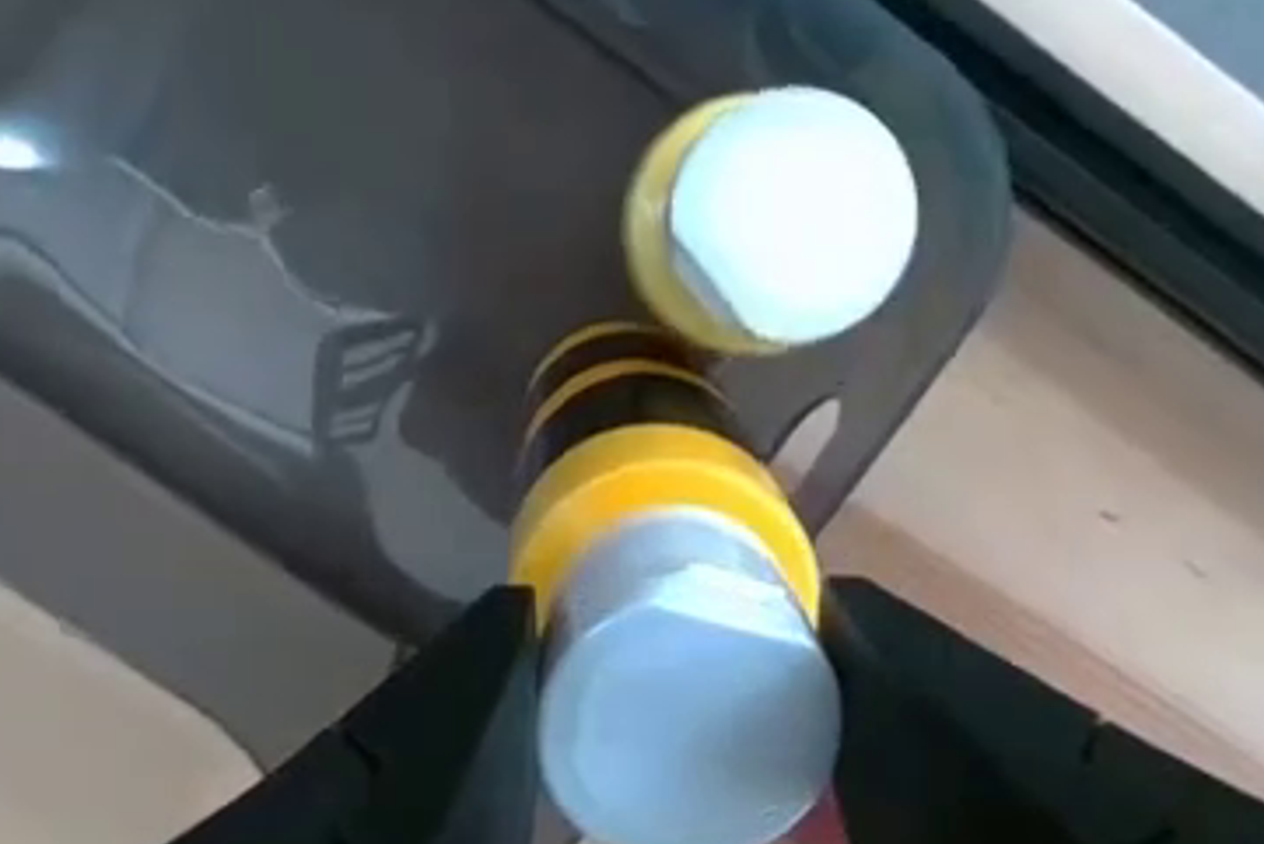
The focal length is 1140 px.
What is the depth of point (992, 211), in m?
0.22
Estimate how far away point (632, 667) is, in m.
0.10
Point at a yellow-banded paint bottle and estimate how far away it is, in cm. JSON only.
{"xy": [660, 544], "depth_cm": 10.8}
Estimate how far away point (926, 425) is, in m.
0.23
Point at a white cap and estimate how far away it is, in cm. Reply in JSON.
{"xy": [793, 183], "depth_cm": 12.3}
